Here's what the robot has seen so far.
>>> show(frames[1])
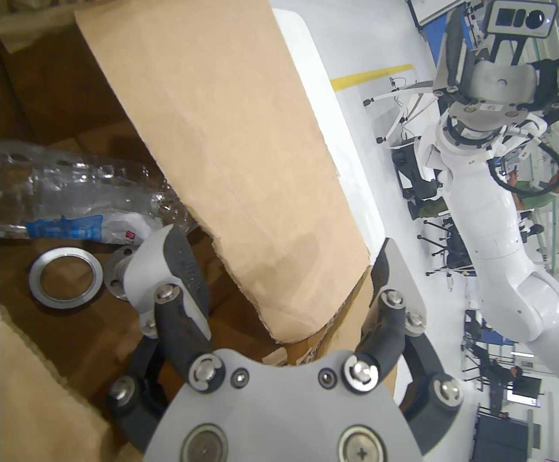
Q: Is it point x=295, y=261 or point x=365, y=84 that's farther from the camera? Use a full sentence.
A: Of point x=295, y=261 and point x=365, y=84, the one sitting further away is point x=365, y=84.
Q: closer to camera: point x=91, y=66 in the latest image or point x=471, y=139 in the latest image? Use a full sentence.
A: Of point x=471, y=139 in the latest image and point x=91, y=66 in the latest image, the one nearer the lens is point x=91, y=66 in the latest image.
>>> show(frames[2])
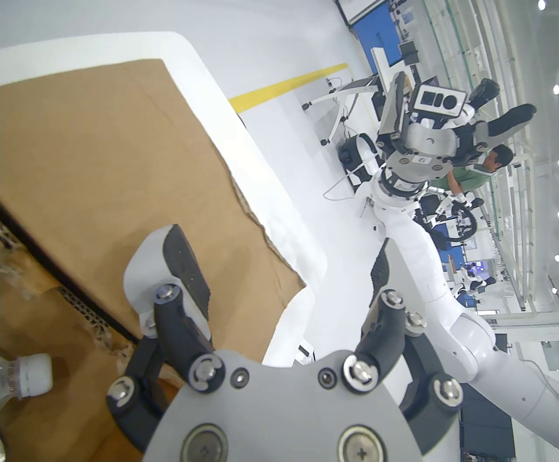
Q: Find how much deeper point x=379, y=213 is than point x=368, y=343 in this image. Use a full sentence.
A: Seen from the camera, point x=379, y=213 lies further off than point x=368, y=343 by about 26.8 centimeters.
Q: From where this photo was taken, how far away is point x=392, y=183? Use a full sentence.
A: In this image, the depth of point x=392, y=183 is roughly 28.8 centimeters.
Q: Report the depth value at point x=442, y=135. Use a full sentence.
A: The camera is separated from point x=442, y=135 by 22.7 centimeters.
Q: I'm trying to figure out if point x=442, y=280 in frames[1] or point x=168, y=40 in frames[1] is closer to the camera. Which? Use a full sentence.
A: Between point x=442, y=280 in frames[1] and point x=168, y=40 in frames[1], the one more in the foreground is point x=168, y=40 in frames[1].
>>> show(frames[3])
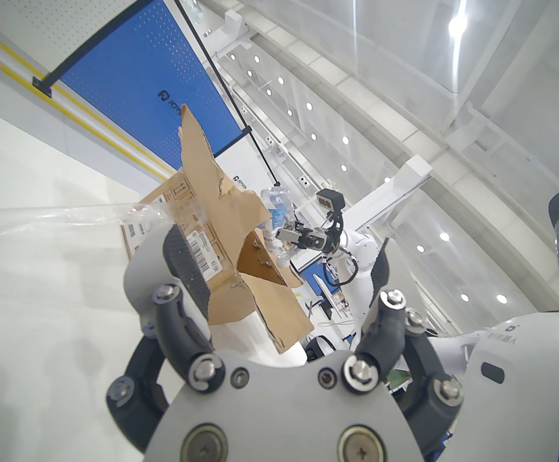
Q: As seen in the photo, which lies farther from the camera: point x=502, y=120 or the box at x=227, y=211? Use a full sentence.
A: Seen from the camera, of point x=502, y=120 and the box at x=227, y=211 the further one is point x=502, y=120.
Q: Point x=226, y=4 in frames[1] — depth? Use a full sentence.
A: The depth of point x=226, y=4 in frames[1] is 11.8 centimeters.
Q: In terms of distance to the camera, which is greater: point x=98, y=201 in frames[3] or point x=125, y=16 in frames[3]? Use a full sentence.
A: In terms of distance to the camera, between point x=98, y=201 in frames[3] and point x=125, y=16 in frames[3] the larger belongs to point x=125, y=16 in frames[3].
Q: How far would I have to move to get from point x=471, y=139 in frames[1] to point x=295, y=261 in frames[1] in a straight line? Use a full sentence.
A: The vector from point x=471, y=139 in frames[1] to point x=295, y=261 in frames[1] has a length of 26.7 centimeters.
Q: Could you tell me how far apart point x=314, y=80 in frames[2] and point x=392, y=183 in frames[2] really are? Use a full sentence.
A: Between point x=314, y=80 in frames[2] and point x=392, y=183 in frames[2], the distance is 283.7 centimeters.
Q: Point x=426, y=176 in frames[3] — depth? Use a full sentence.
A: The range from the camera to point x=426, y=176 in frames[3] is 460.5 centimeters.
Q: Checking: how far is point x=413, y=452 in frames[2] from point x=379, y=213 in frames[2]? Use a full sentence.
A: Point x=413, y=452 in frames[2] and point x=379, y=213 in frames[2] are 32.9 centimeters apart.
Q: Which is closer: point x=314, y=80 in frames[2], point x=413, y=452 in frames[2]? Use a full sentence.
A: Checking point x=314, y=80 in frames[2] against point x=413, y=452 in frames[2], the one with less depth is point x=413, y=452 in frames[2].
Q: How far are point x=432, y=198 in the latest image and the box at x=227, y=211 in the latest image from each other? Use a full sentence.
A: The direct distance between point x=432, y=198 in the latest image and the box at x=227, y=211 in the latest image works out to 618.5 centimeters.
